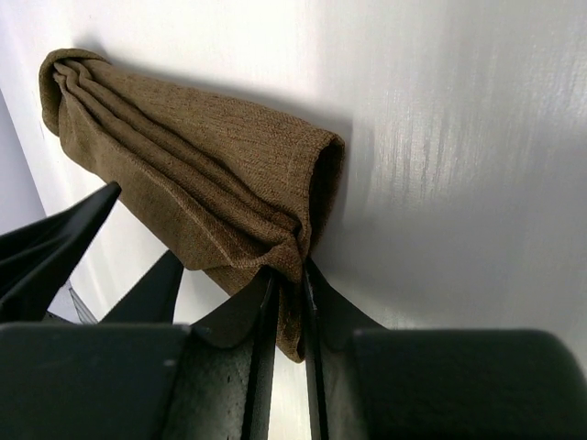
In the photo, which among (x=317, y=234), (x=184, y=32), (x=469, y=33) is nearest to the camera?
(x=469, y=33)

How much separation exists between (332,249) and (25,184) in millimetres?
700

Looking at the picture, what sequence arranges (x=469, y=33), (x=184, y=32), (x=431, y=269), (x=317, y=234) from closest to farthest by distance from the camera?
(x=469, y=33), (x=431, y=269), (x=317, y=234), (x=184, y=32)

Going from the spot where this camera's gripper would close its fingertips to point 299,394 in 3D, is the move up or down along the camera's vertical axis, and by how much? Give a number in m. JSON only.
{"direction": "down", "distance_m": 0.074}

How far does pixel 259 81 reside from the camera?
133 millimetres

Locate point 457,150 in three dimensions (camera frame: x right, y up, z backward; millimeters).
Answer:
(41, 17, -90)

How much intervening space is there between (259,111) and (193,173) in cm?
4.7

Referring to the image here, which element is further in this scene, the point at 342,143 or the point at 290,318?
the point at 290,318

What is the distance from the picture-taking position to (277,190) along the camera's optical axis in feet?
0.40

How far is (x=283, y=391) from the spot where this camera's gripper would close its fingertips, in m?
0.09

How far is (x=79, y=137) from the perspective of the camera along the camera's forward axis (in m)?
0.22

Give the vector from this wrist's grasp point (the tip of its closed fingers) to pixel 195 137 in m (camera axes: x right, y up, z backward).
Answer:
(-0.039, 0.053, -0.003)

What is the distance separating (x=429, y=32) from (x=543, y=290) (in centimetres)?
6.8

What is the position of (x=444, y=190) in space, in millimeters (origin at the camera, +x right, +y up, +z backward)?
(40, 8, -96)

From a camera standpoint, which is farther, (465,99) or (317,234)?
(317,234)

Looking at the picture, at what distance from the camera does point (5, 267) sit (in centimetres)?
15.6

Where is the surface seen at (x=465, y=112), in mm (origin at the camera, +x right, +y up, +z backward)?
(41, 26, -86)

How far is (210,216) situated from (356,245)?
0.06 m

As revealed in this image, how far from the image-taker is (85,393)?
0.098 feet

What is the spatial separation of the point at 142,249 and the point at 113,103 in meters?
0.14

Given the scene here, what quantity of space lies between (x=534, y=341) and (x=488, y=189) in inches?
2.51

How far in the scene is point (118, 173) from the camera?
0.638 feet

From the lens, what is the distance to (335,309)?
8.8 cm

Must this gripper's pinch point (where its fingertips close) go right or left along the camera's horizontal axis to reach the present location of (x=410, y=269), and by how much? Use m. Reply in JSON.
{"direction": "right", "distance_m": 0.039}

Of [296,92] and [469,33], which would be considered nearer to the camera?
[469,33]

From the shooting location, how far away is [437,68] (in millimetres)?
87

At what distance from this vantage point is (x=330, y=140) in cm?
10.7
